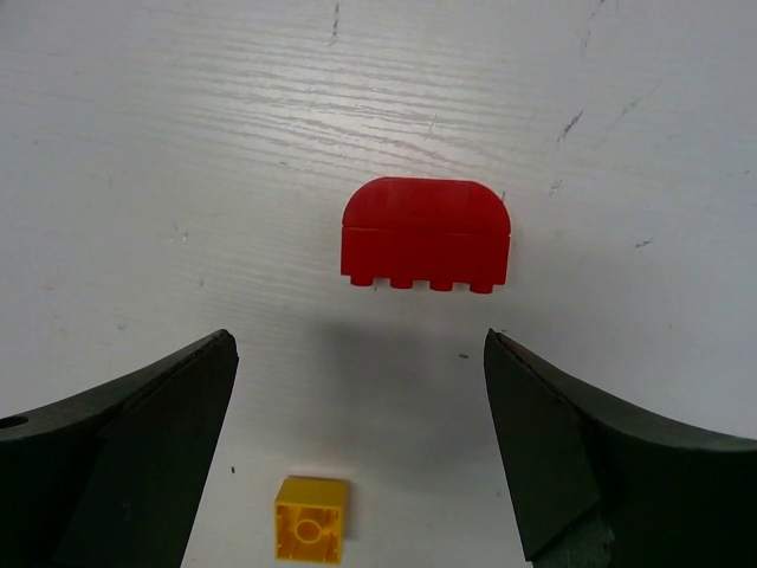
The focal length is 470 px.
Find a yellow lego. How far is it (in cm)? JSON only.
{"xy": [312, 520], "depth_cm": 21.7}
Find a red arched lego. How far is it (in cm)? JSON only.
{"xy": [426, 233], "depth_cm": 17.5}
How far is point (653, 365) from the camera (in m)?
0.21
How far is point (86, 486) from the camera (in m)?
0.07
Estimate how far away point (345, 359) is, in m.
0.22
